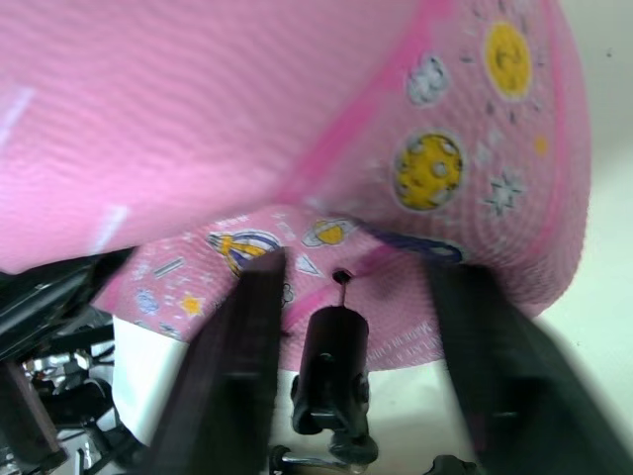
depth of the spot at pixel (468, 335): 0.066 m
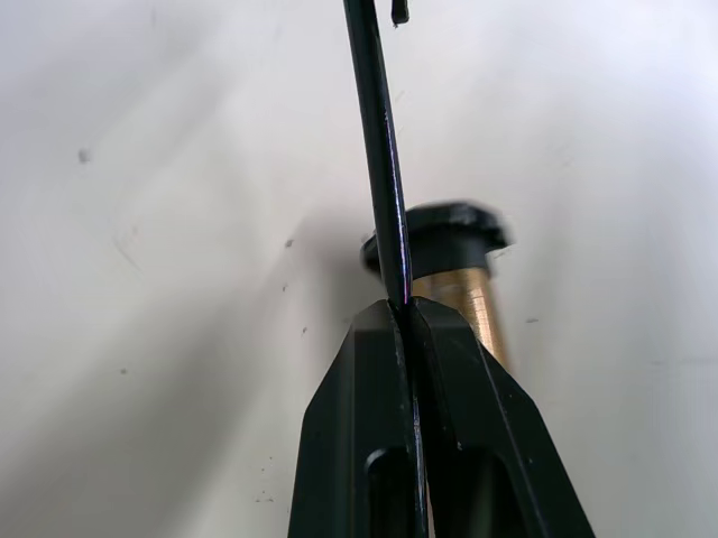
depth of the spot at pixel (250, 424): 0.122 m
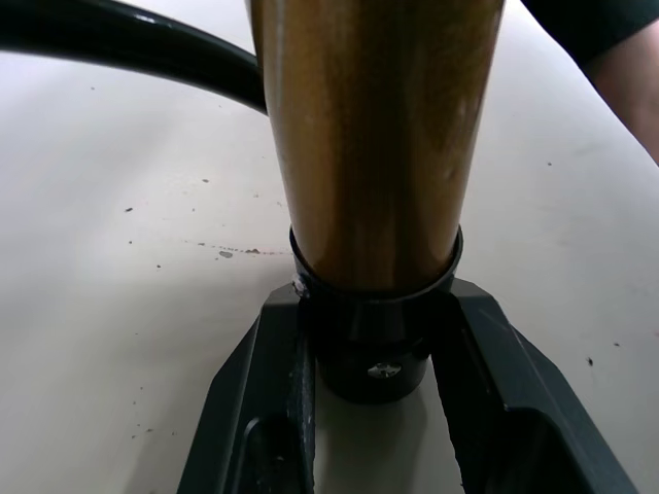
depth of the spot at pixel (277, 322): 0.072 m
